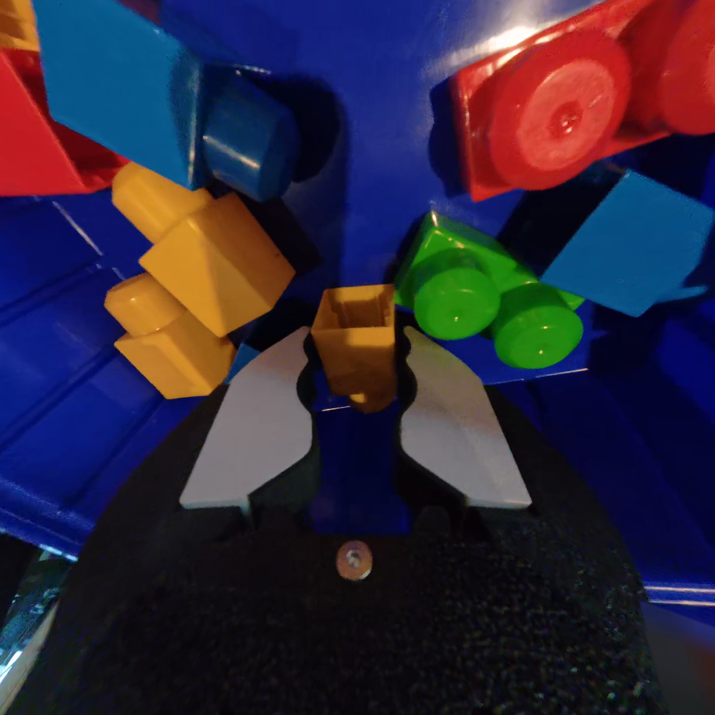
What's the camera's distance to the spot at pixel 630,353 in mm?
141 millimetres
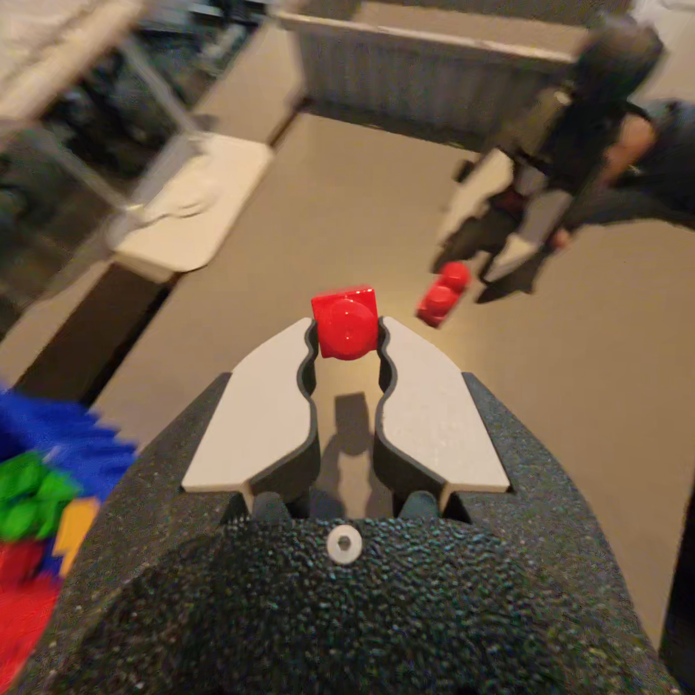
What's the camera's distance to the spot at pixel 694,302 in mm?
304 millimetres
